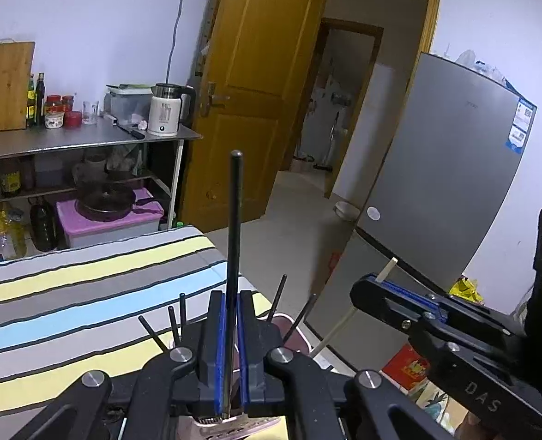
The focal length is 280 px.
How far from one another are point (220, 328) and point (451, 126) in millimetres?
1046

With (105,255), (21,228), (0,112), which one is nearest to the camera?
(105,255)

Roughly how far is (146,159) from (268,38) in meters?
1.027

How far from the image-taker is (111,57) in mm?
1146

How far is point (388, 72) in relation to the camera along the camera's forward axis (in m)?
2.362

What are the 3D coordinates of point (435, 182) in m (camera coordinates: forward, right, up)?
(0.902, 0.601, 0.137)

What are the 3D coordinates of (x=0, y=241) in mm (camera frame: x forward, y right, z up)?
(879, -1263, -98)

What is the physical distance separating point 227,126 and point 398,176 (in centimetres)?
99.1

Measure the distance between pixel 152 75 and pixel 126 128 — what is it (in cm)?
47.0

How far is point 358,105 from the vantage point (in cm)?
269.2

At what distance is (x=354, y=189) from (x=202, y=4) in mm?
2285

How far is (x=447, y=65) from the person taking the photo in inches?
29.95

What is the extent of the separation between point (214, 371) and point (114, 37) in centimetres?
163.4

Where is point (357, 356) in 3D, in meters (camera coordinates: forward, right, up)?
(1.282, 0.457, -0.682)

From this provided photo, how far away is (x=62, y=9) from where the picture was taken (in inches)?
31.41

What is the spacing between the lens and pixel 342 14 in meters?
2.466

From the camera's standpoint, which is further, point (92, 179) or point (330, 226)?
point (330, 226)

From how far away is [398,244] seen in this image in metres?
1.040

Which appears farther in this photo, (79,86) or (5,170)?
(79,86)

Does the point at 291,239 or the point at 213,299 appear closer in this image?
the point at 213,299

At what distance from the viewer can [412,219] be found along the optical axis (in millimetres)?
987

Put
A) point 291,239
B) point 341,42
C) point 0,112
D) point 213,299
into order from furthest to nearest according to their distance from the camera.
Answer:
point 341,42 → point 291,239 → point 0,112 → point 213,299

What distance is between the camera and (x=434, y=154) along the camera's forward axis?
2.896 ft
